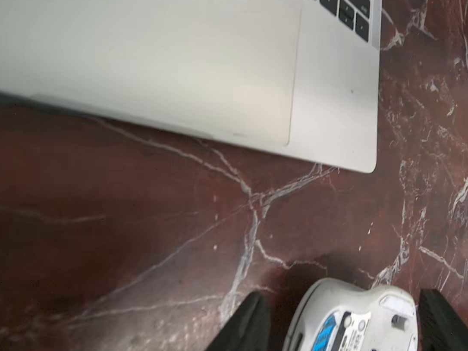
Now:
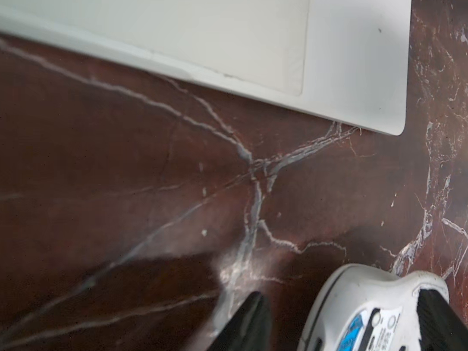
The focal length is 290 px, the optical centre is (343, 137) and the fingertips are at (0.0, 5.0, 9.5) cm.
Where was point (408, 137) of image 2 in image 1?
[381, 174]
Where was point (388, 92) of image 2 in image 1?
[360, 138]
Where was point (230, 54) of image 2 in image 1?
[238, 119]
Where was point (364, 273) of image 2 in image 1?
[339, 284]
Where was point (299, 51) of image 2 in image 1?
[287, 112]
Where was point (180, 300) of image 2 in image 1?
[196, 298]
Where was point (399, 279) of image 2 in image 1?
[368, 290]
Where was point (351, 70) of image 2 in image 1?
[328, 123]
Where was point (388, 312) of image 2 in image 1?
[358, 316]
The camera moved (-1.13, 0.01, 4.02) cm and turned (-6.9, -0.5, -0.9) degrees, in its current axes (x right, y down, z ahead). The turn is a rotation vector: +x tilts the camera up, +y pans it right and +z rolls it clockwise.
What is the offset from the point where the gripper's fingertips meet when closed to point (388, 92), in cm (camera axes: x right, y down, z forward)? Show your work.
Match in image 1: (360, 138)
Lens distortion: small
Without the rotation = (360, 138) rotated by (6.9, 0.5, 0.9) degrees = (363, 103)
Shift in x = 363 - 388 = -25 px
Pixels from centre = 363 - 343 = 20 px
Depth = (focal length * move right - pixels from centre * move ahead) / shift = (290 * (-1.13) - 20 * 4.02) / (-25) = (-327.7 - 80.4) / (-25) = -408.1 / (-25) = 16.3 cm
Right of the camera = (x - centre x) * depth / focal length = (388 - 343) * 16.3 / 290 = 2.5 cm
Down from the camera = (y - centre y) * depth / focal length = (92 - 137) * 16.3 / 290 = -2.5 cm
Offset = (right, down, depth) - fingertips = (2.5, -2.5, 16.3) - (0.0, 5.0, 9.5) = (2.5, -7.5, 6.8) cm
If I closed now, would that point be between the fingertips? no
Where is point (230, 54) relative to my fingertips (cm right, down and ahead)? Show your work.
Match in image 1: (238, 119)
Lens distortion: small, but non-square pixels can throw off triangulation
Depth by eye ~ 9.4 cm
Right of the camera ~ -3.6 cm
Down from the camera ~ -2.5 cm
Offset = (right, down, depth) - fingertips = (-3.6, -2.5, 9.4) - (0.0, 5.0, 9.5) = (-3.6, -7.5, -0.1) cm
If I closed now, would that point be between the fingertips? no
